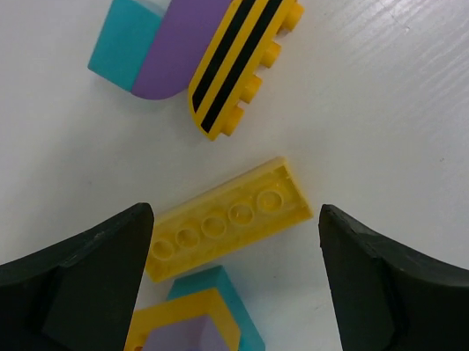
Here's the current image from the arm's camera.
To set a cup down as far from the teal brick @ (132, 22) as possible, which side of the image should it go on, right or left? Return JSON.
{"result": "right"}
Which half of a mirrored copy of this photo contains the teal brick @ (132, 22), right or left? Return JSON.
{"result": "right"}
